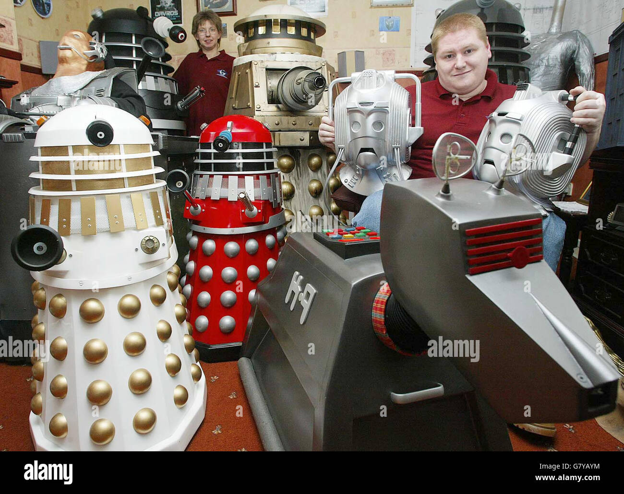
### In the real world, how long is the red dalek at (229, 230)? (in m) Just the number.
0.81

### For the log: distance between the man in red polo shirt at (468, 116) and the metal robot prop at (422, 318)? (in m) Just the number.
1.05

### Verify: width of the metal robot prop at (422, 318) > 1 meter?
No

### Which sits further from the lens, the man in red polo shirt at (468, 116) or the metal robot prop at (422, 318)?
man in red polo shirt

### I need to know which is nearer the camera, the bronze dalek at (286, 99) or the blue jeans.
blue jeans

